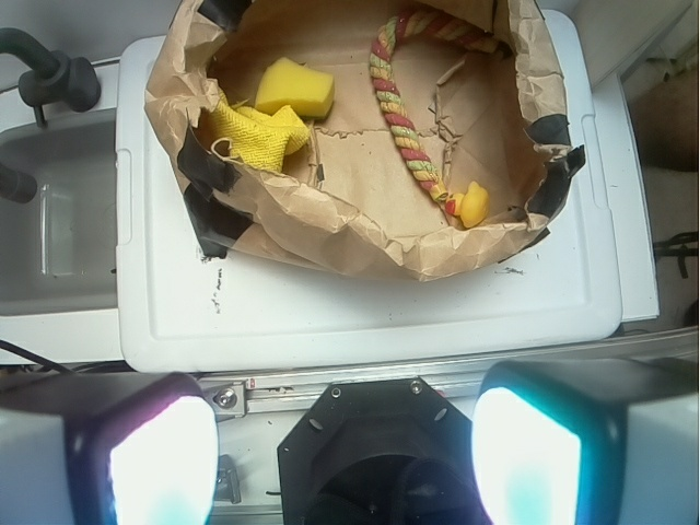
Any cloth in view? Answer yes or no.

yes

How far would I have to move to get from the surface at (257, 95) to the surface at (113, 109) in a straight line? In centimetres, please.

15.1

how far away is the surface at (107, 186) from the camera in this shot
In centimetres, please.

31.8

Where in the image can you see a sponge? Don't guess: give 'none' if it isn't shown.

(295, 89)

